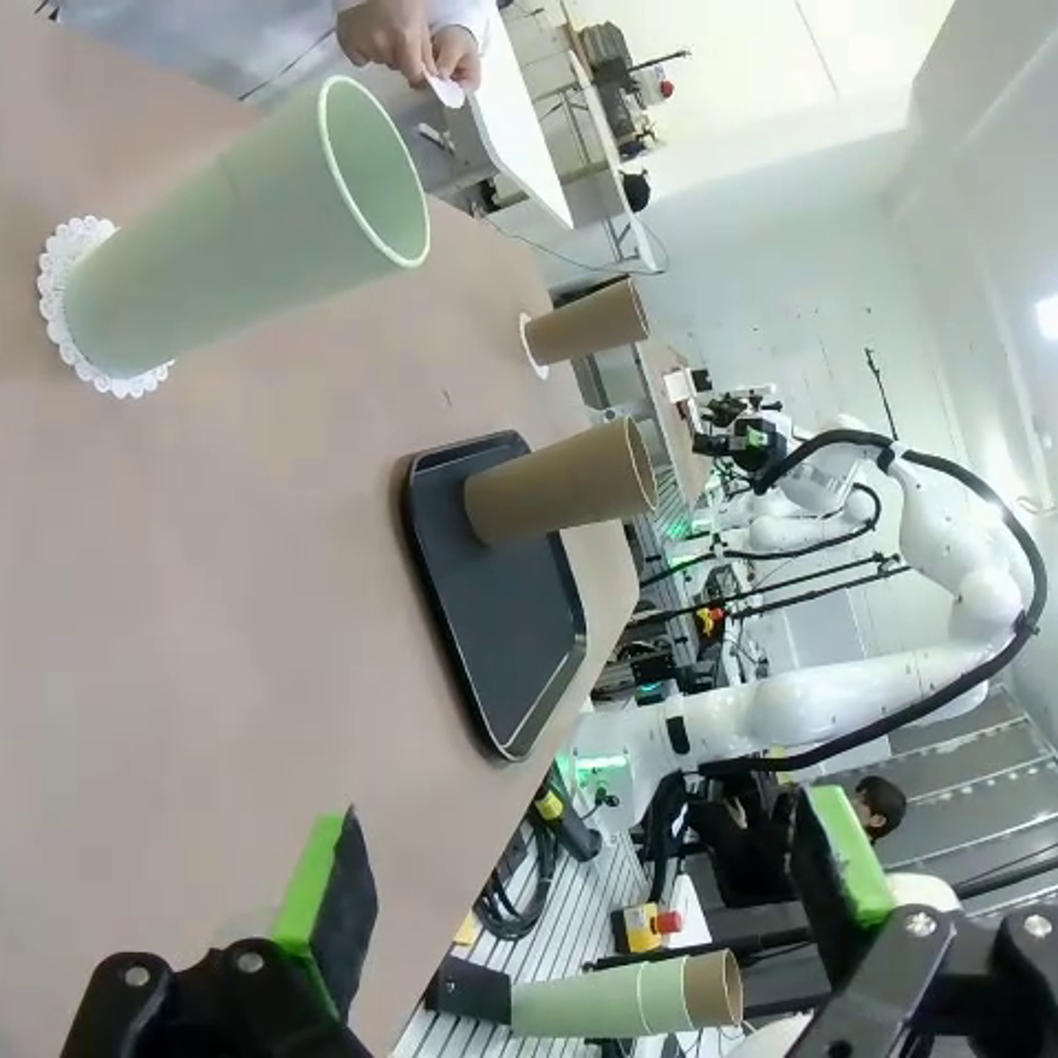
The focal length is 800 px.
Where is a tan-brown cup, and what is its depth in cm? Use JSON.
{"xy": [594, 474], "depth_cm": 64.8}
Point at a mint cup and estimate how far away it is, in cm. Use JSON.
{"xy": [309, 210], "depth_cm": 25.6}
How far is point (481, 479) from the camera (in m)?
0.70
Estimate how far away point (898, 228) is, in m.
4.71
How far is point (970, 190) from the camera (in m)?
3.56
